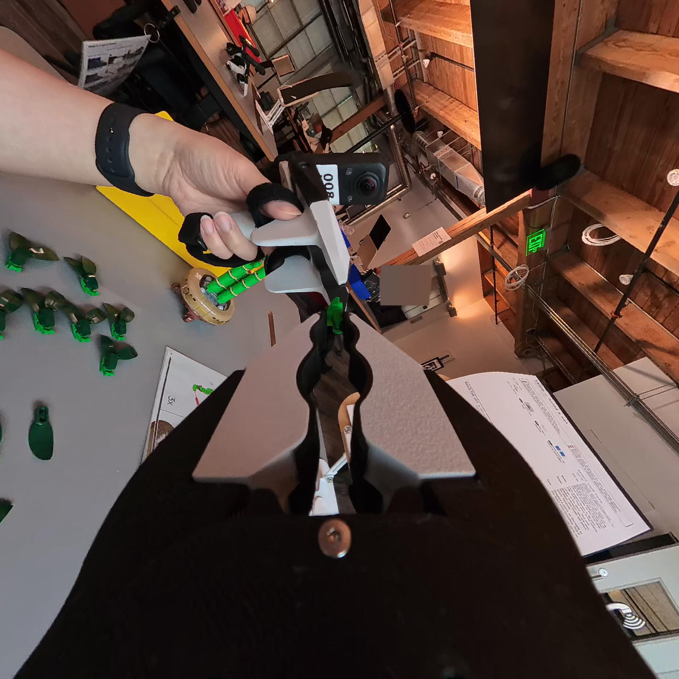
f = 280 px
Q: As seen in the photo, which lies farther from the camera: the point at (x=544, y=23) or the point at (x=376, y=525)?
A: the point at (x=544, y=23)
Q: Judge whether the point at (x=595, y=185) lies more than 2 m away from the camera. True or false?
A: true
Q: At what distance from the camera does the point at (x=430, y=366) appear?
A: 4.30 m
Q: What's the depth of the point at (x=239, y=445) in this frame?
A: 0.07 m
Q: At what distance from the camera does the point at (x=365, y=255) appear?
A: 2.72 m
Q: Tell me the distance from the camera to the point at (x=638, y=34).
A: 2.13 m
